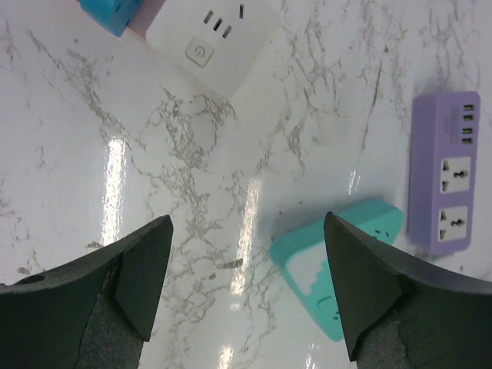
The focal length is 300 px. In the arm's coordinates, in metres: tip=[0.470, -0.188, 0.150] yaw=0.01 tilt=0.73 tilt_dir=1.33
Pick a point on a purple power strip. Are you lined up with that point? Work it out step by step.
Purple power strip: at (450, 173)
Going straight down, the gripper lands at: (217, 181)
Error right in the picture: about 0.219 m
Error up in the picture: about 0.005 m
Picture right, in the arm's axes = (cos(yaw), sin(yaw)) = (cos(0.01), sin(0.01)) = (1.000, 0.010)
Picture up, in the arm's axes = (-sin(yaw), cos(yaw)) = (-0.010, 1.000)
Move = error right * picture right + error up * picture up = 0.219 * (1.000, 0.010) + 0.005 * (-0.010, 1.000) = (0.219, 0.007) m
New position = tip + move = (0.470, -0.188) + (0.219, 0.007) = (0.689, -0.181) m
Distance to move = sqrt(0.219^2 + 0.007^2) = 0.219 m
Lined up (within 0.02 m)? 0.219 >= 0.02, so no
